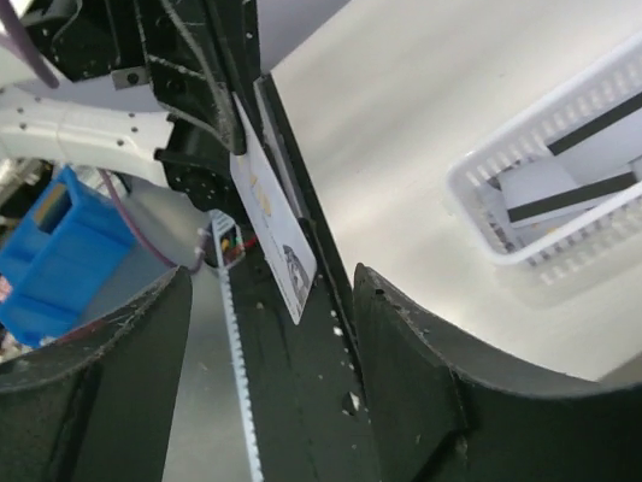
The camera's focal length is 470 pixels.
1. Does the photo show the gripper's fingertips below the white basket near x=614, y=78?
Yes
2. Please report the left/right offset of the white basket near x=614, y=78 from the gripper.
Right: 10.0 inches
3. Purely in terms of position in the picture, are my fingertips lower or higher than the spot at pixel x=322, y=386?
Higher
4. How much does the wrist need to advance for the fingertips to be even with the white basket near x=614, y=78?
Approx. 8.8 inches
